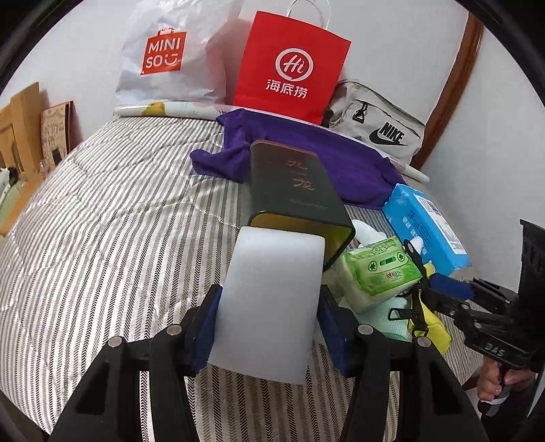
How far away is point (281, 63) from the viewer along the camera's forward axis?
1.127 feet

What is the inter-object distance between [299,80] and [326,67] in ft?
0.246

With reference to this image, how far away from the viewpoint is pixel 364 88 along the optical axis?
15.88 inches

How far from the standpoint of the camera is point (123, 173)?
0.206 meters

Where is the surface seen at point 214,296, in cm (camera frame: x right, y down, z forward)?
(-2.8, 3.1, 10.1)

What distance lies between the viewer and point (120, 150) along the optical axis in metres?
0.236

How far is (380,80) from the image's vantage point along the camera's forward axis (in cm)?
45.4

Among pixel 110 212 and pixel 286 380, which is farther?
pixel 110 212

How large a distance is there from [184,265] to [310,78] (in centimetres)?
47.1

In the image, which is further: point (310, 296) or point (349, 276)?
point (349, 276)

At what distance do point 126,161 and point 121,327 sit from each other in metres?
0.223

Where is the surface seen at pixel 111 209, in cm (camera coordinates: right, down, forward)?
(-16.3, -2.7, 17.0)

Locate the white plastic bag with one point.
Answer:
[170, 58]

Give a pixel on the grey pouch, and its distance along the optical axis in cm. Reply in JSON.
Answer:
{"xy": [382, 131], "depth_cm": 44.8}

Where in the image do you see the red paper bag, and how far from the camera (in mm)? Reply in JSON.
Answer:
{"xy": [291, 68], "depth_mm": 353}

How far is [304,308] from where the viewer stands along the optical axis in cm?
9.6

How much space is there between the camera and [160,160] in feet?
0.790

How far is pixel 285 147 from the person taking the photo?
0.205 metres

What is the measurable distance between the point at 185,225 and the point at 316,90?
43.9cm
